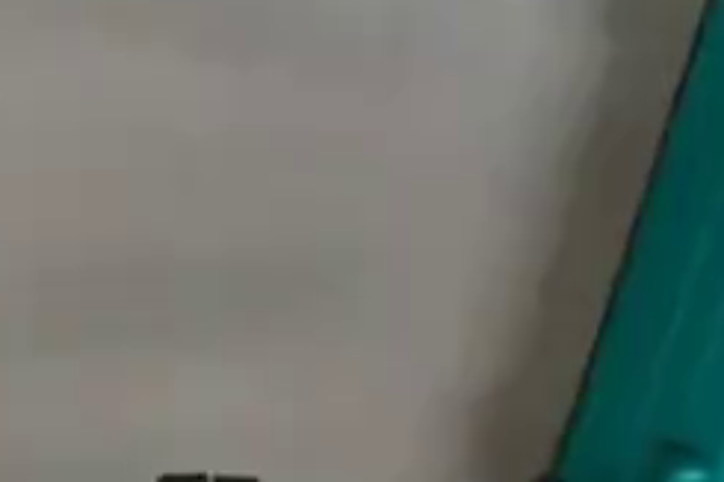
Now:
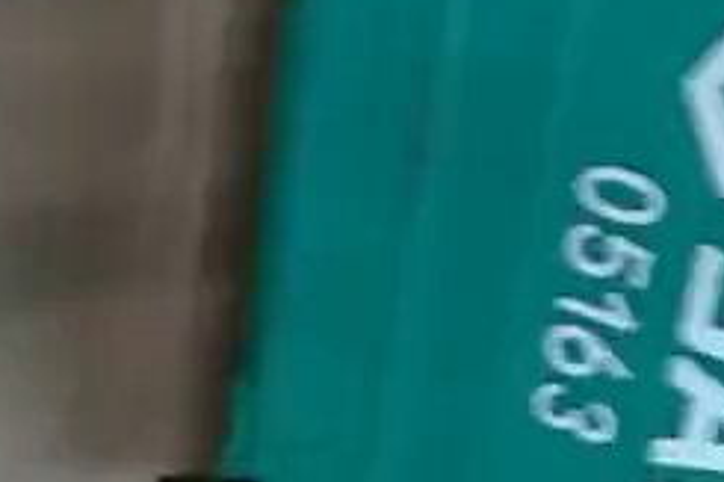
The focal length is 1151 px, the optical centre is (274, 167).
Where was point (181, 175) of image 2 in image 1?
[550, 229]
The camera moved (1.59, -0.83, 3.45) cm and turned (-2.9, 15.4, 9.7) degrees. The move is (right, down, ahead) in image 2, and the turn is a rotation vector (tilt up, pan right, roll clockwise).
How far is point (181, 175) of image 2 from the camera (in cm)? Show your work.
In image 1: (550, 229)
Lens distortion: small
Corrected for the turn = (550, 229) rotated by (2.9, -15.4, -9.7) degrees = (238, 149)
Disparity in x = 238 - 181 = 57 px
Pixels from centre = 238 - 274 = -36 px
Depth = (focal length * move right - pixels from centre * move ahead) / disparity = (1151 * 1.59 - (-36) * 3.45) / 57 = (1830.09 - (-124.2)) / 57 = 1954.29 / 57 = 34.3 cm
